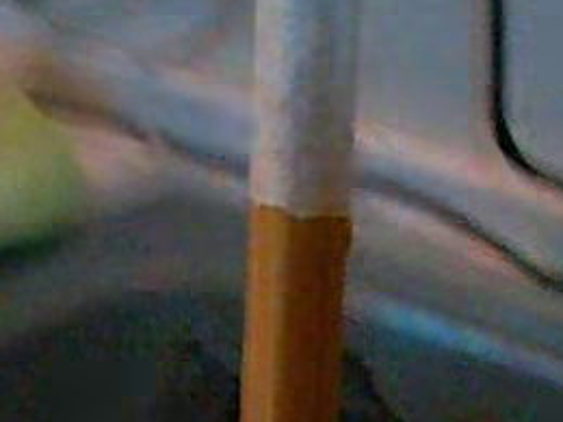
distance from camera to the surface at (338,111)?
6.9 cm

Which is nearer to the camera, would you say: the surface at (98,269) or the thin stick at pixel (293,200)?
the thin stick at pixel (293,200)

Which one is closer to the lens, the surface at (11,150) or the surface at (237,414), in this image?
the surface at (237,414)

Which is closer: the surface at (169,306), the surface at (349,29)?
the surface at (349,29)

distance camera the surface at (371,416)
7.6 cm

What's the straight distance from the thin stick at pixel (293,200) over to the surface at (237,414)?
2.1 cm

